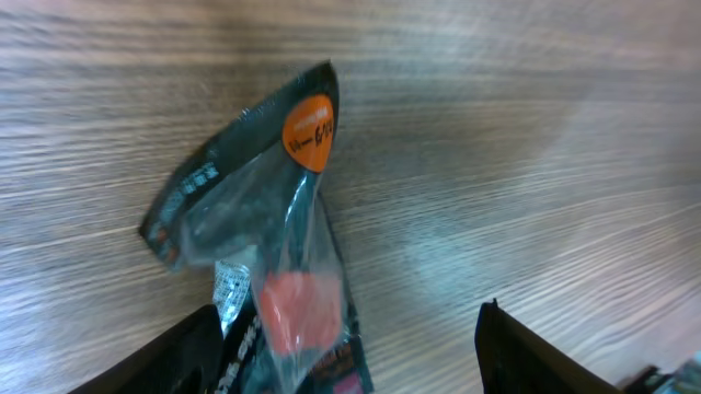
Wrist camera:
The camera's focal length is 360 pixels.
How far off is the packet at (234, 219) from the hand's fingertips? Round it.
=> Roughly 0.05m
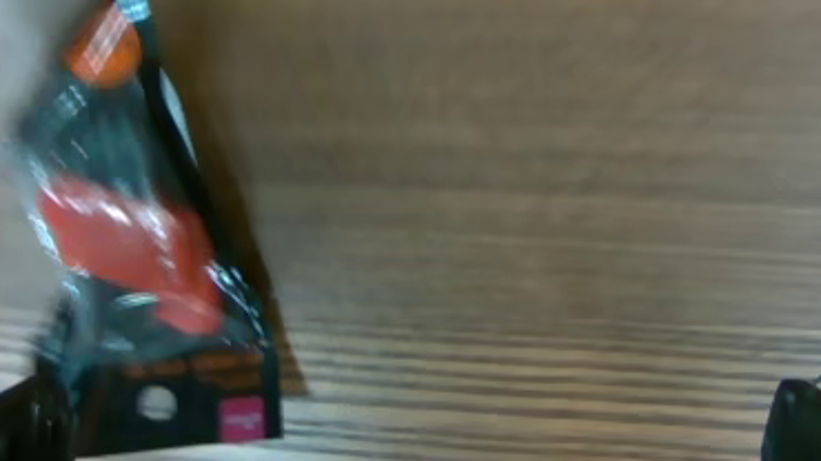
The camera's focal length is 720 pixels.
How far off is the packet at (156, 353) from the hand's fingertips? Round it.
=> Roughly 0.15m
